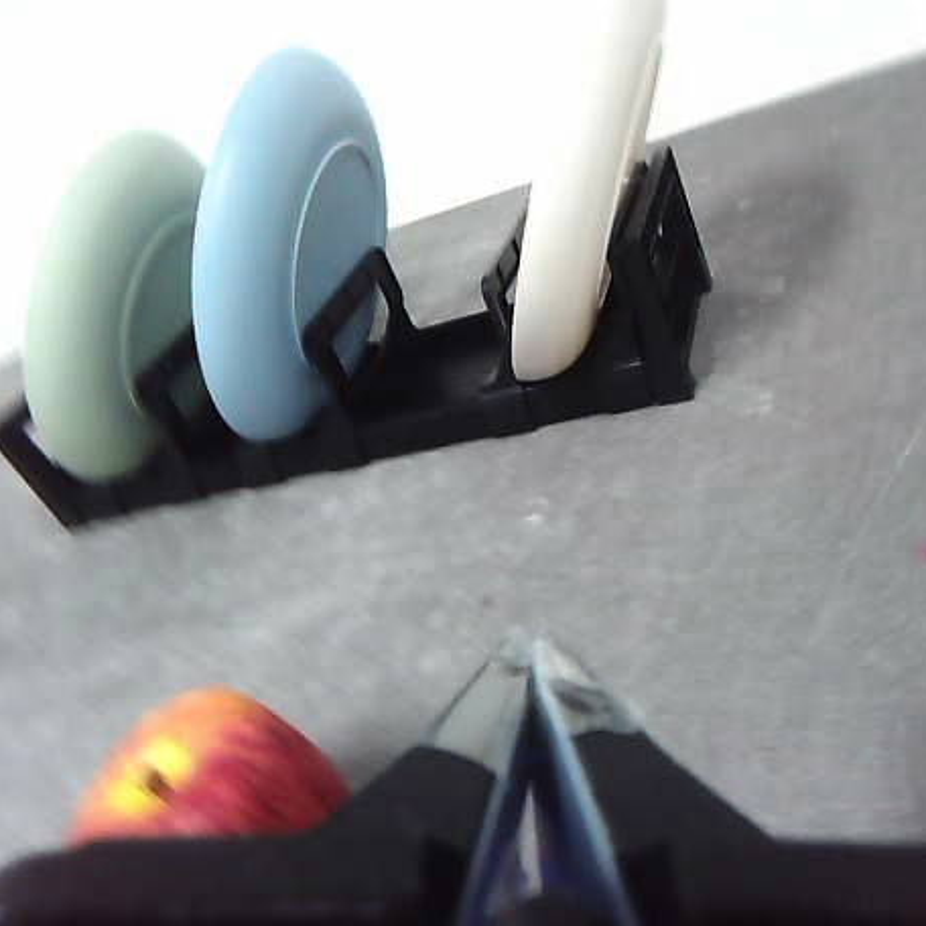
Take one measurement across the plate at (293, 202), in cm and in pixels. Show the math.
Actual span ~ 17.5 cm
Edges: (219, 413), (344, 76)
Span in the image = sqrt((344 - 219)**2 + (413 - 76)**2) = 359 px
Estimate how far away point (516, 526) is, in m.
0.391
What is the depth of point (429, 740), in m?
0.098
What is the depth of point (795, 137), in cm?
61.8
